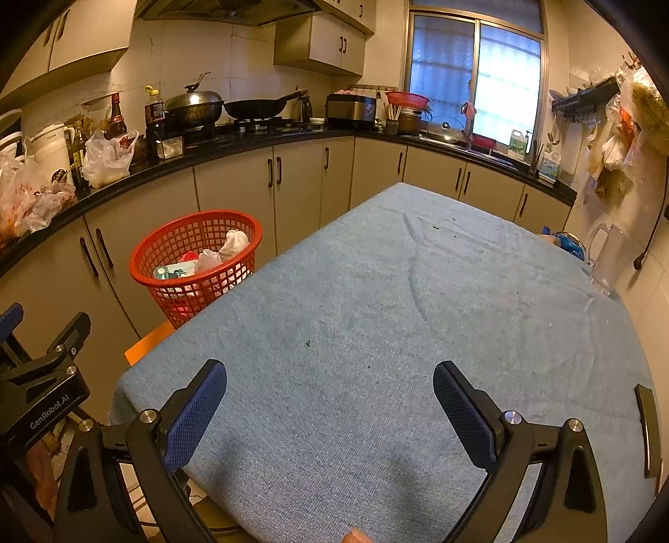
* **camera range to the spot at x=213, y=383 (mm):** 92
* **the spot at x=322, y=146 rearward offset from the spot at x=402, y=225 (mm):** 808
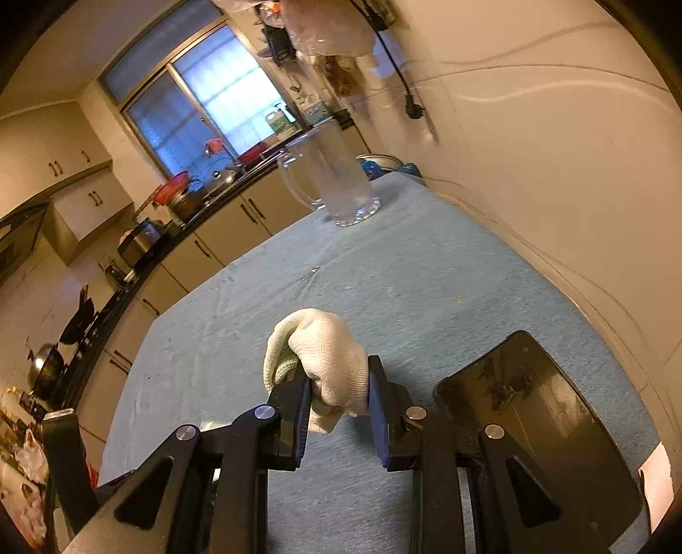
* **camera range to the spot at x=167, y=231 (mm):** 1352
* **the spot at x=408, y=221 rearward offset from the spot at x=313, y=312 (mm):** 194
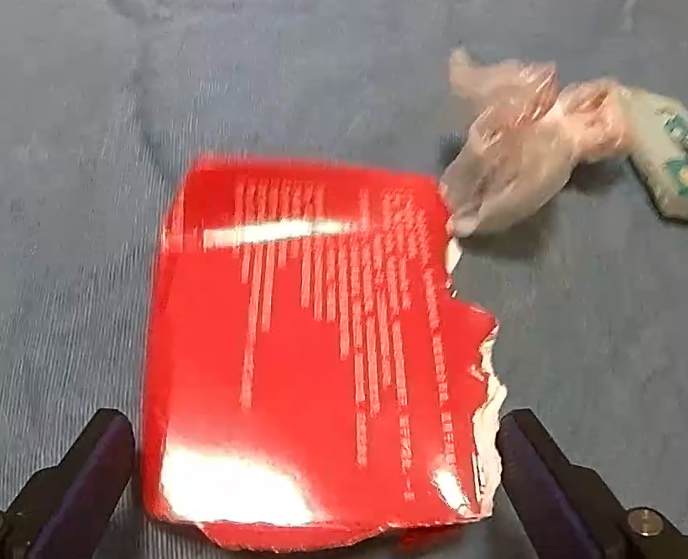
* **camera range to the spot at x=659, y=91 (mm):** 273
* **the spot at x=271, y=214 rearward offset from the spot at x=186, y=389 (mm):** 29
